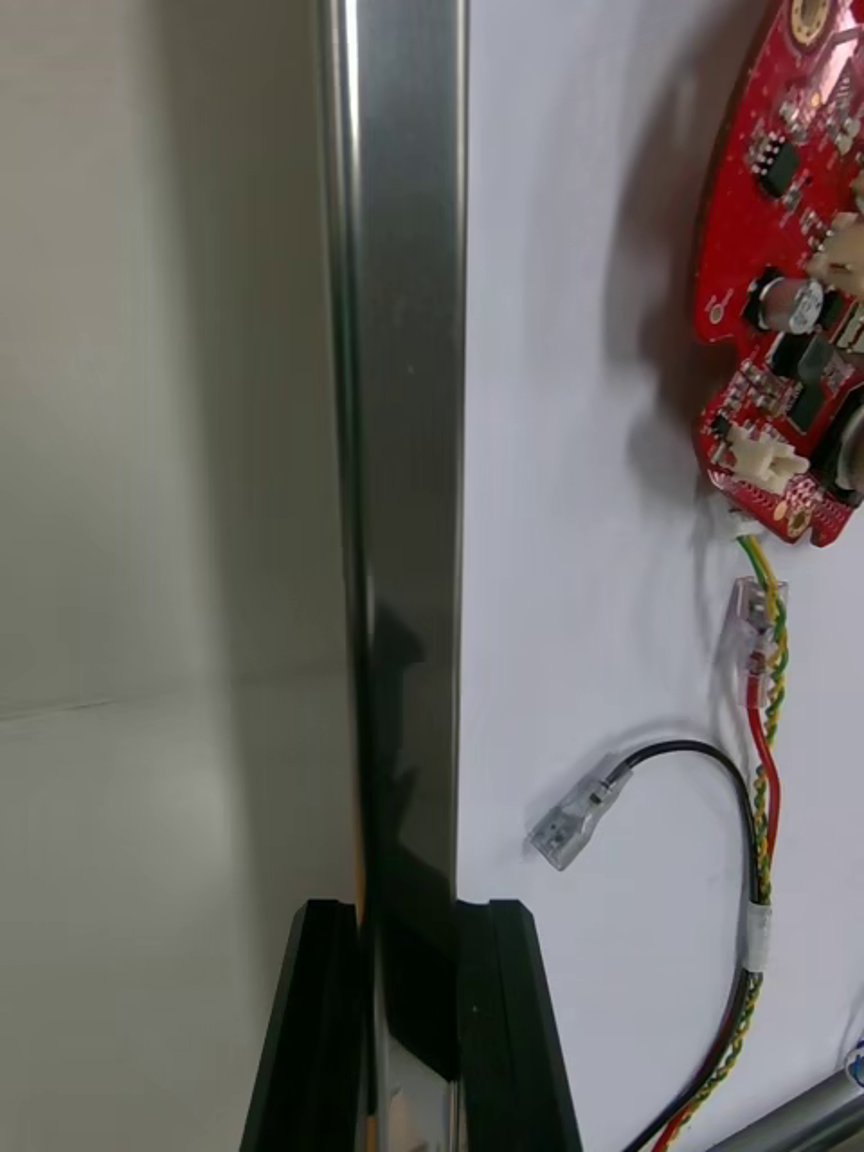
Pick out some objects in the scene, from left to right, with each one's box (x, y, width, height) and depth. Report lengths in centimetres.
1. wire cable with connectors: [531, 740, 239, 412], 14.7 cm
2. red circuit board: [695, 0, 169, 545], 10.4 cm

